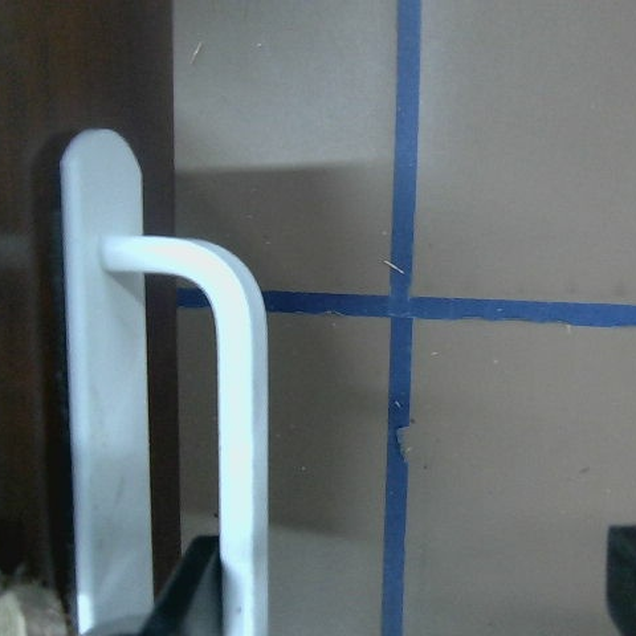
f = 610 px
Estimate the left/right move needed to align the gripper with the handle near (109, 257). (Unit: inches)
3in left
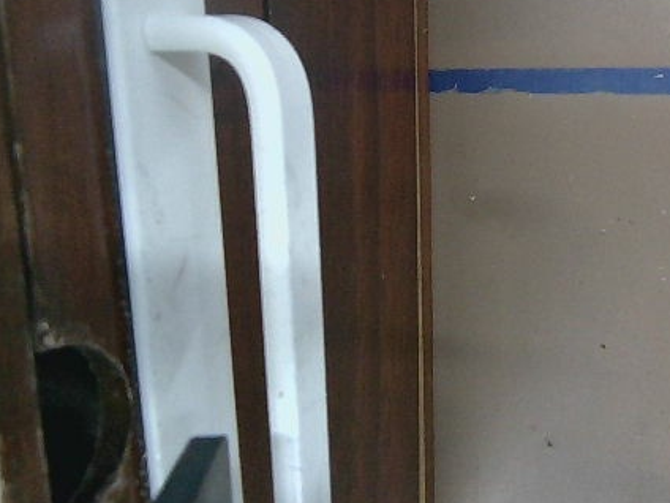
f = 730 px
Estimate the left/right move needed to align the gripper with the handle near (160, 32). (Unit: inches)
2in left
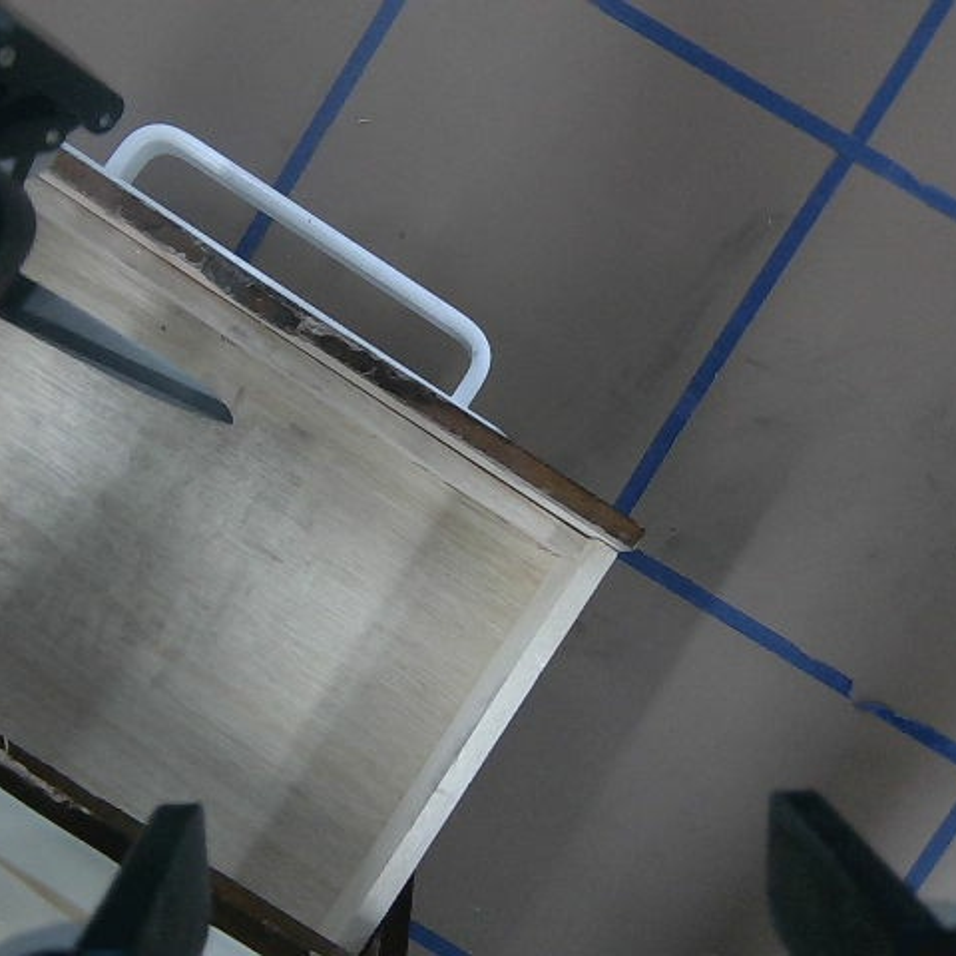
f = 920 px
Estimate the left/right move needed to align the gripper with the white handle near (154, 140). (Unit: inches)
4in left
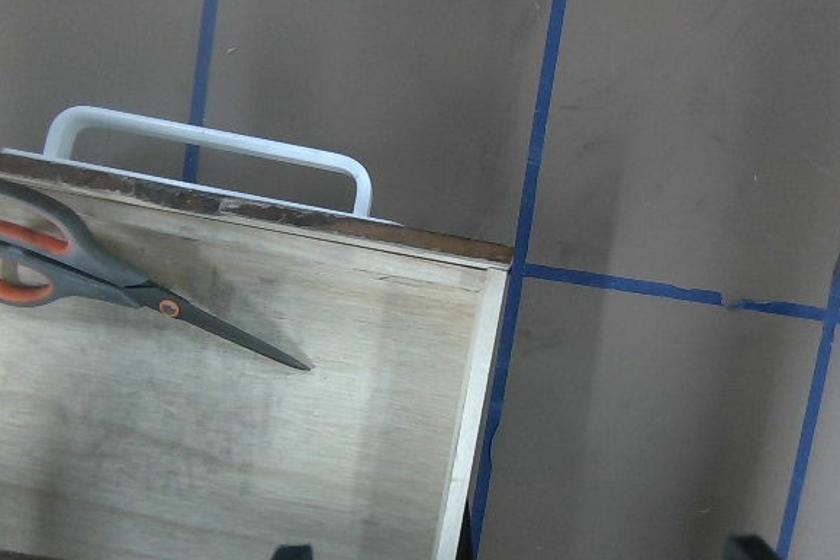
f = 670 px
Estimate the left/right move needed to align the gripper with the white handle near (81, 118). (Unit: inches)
8in left
